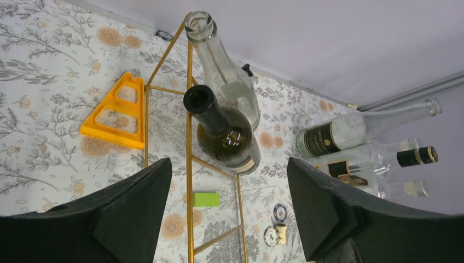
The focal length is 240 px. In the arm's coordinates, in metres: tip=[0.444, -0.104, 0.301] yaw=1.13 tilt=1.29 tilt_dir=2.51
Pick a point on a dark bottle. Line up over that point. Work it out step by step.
Dark bottle: at (225, 134)
Where the gripper would land: (132, 199)
Error right in the image ≈ 0.059 m
Error up in the image ≈ 0.064 m
Image right, in the arm's axes = (cos(yaw), sin(yaw)) = (cos(1.13), sin(1.13)) = (0.427, 0.904)
Image up, in the arm's axes = (-sin(yaw), cos(yaw)) = (-0.904, 0.427)
Move = error right * image right + error up * image up = 0.059 * (0.427, 0.904) + 0.064 * (-0.904, 0.427) = (-0.033, 0.081) m
Goal = tip + move = (0.444, -0.104) + (-0.033, 0.081) = (0.411, -0.023) m
Distance to move = sqrt((-0.033)^2 + 0.081^2) = 0.087 m
Lined up to begin with (within 0.02 m)? 0.087 >= 0.02, so no
